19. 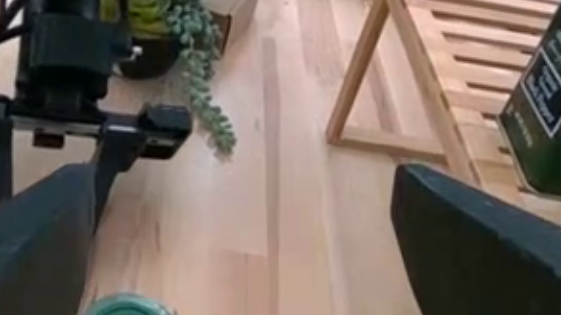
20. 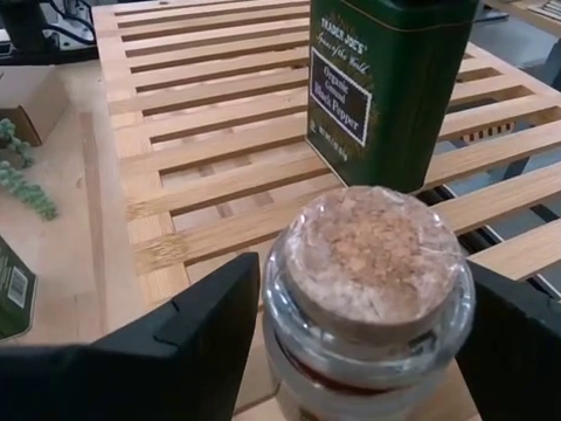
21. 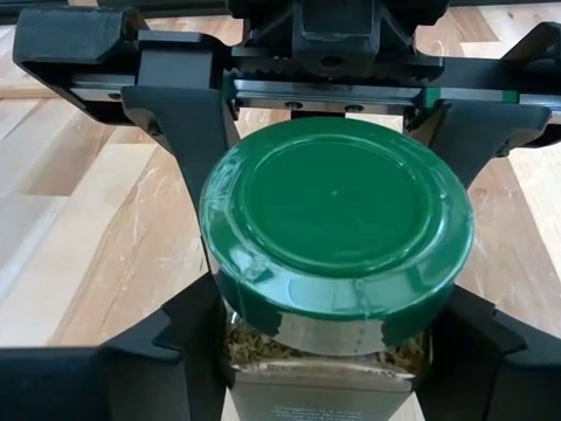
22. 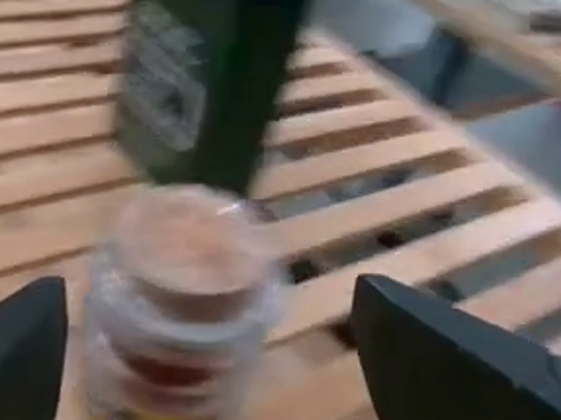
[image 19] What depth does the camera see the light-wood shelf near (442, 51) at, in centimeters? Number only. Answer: 37.7
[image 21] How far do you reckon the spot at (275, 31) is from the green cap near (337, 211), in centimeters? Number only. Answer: 7.0
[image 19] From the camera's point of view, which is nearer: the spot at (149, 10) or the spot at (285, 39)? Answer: spot at (149, 10)
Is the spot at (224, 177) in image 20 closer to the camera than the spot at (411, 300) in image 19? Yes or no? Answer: Yes.
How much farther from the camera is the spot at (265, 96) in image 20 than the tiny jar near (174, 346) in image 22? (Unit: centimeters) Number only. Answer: 10.9
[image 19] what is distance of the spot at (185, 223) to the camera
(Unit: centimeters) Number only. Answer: 44.7
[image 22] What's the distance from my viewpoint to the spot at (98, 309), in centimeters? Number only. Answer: 12.2
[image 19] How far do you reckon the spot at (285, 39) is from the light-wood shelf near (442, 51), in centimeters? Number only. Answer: 31.1
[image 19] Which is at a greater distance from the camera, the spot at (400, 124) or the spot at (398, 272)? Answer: spot at (400, 124)
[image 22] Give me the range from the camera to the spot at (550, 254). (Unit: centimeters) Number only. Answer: 26.1
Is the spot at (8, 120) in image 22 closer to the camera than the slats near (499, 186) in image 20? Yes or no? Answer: No.
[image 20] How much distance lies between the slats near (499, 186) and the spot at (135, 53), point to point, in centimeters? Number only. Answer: 24.0
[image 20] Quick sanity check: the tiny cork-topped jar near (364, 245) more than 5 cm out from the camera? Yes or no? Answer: Yes.
